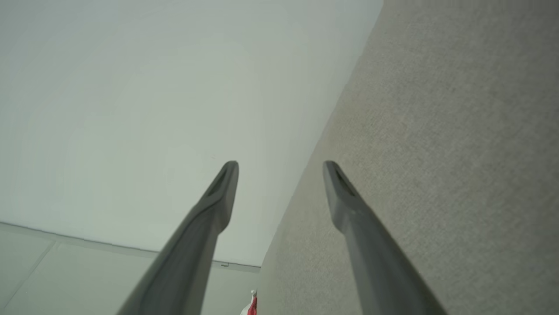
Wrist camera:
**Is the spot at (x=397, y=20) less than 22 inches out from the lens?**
yep

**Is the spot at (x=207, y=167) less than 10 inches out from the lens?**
nope

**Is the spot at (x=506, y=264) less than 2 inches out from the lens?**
nope

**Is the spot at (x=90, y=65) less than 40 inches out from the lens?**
yep

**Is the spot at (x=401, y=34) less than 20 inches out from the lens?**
yep

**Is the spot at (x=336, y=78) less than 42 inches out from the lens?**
yep

